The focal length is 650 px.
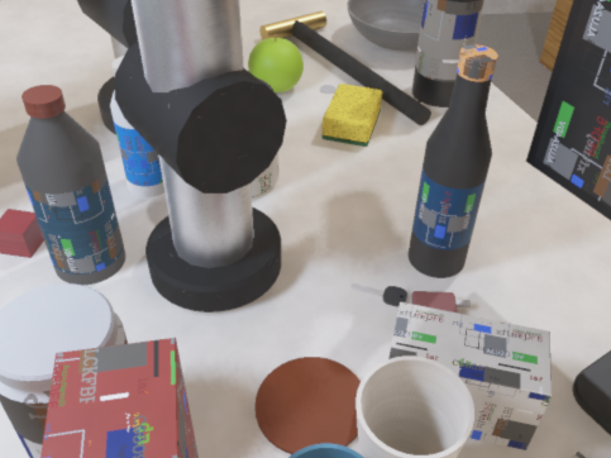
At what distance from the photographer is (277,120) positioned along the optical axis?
517mm

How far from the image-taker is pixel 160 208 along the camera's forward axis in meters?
0.719

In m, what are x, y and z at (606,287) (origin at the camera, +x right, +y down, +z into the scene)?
(0.306, 0.060, 0.636)

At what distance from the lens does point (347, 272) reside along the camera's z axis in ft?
2.130

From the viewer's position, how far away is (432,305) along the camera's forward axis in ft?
1.966

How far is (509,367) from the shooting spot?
470 millimetres

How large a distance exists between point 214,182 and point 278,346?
0.533ft

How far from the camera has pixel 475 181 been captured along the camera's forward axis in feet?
1.851

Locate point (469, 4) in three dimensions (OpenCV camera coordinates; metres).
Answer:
(0.204, -0.278, 0.788)

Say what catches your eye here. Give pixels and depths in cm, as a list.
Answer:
- key [388,294]: 62.3 cm
- box [119,442]: 33.6 cm
- bottle [454,171]: 55.5 cm

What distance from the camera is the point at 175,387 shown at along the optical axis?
360 millimetres

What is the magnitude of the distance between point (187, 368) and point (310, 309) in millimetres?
124

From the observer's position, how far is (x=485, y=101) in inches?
20.79

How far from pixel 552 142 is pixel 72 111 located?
59.9 cm
